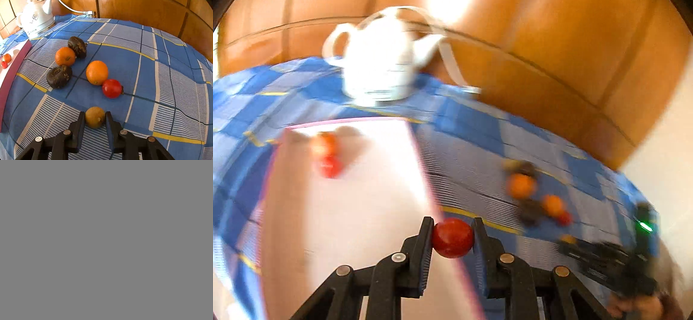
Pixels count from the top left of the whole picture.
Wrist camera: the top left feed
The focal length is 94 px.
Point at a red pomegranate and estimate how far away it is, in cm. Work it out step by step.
Pixel: (112, 89)
Endpoints: (112, 78), (112, 98)
Size in the image = 98 − 78 = 20 px
Actual size ≈ 2.7 cm
Distance from the camera = focal length × actual size ÷ size in the image = 94 × 2.7 ÷ 20 = 12.7 cm
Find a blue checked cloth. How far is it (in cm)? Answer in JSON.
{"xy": [166, 82], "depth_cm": 14.2}
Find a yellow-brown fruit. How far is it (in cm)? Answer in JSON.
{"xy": [95, 117], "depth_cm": 10.6}
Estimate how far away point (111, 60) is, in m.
0.176
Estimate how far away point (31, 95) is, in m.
0.146
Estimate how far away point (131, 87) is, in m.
0.142
